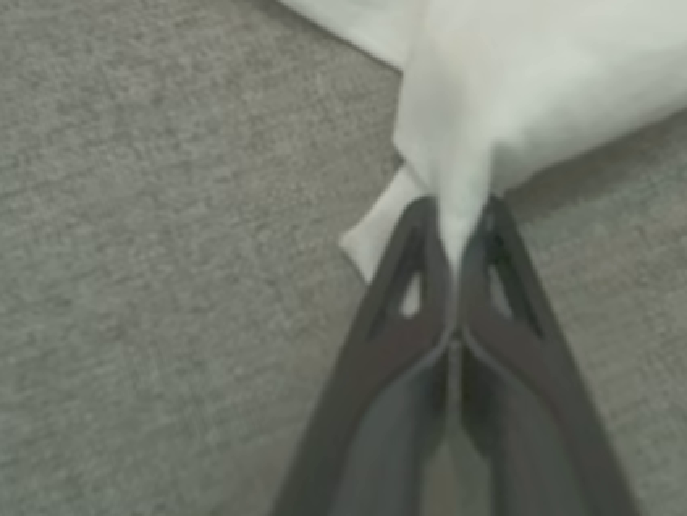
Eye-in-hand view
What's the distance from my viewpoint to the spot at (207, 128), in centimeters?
10.6 cm

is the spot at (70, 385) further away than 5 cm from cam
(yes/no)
yes

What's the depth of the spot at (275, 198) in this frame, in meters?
0.104 m

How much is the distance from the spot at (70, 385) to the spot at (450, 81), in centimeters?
5.8 cm

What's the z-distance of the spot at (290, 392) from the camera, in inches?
3.8 in

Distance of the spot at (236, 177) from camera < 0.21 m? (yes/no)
yes

